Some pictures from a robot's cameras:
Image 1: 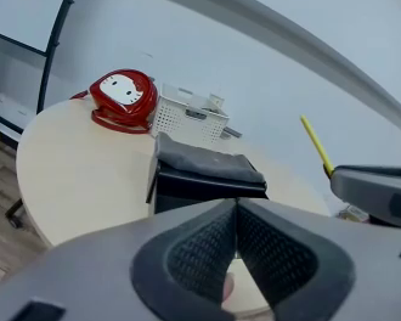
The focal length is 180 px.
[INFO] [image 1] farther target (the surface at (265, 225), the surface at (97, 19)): the surface at (97, 19)
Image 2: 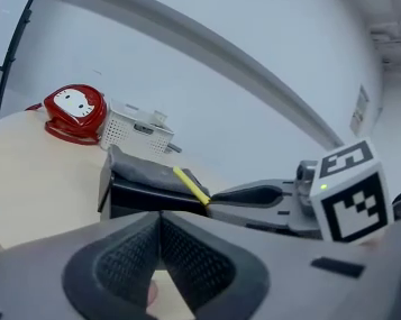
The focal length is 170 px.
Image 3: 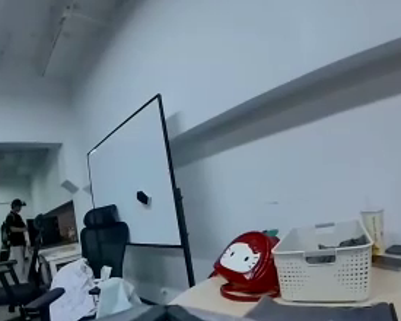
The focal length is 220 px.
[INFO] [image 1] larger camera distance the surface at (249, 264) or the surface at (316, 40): the surface at (316, 40)
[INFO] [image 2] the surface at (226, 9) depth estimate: 78.2 centimeters
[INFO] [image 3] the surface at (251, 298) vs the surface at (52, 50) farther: the surface at (52, 50)
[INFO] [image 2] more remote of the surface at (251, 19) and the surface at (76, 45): the surface at (251, 19)
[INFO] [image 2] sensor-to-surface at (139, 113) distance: 79.3 centimeters
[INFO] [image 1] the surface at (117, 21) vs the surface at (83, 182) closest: the surface at (83, 182)
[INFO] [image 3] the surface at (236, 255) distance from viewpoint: 66.0 centimeters
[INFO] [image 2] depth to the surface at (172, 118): 106.2 centimeters
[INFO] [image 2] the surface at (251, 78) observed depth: 117.2 centimeters
